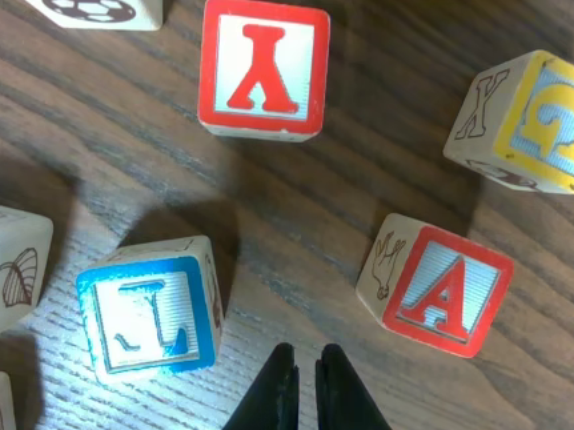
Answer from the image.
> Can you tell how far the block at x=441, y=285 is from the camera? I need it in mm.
about 113mm
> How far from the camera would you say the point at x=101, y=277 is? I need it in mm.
about 106mm
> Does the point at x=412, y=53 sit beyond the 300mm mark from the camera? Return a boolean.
false
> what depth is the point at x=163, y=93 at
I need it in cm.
about 13.1cm
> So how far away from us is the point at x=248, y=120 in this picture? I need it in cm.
about 10.4cm
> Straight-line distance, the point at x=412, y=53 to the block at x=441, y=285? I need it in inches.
about 2.9in
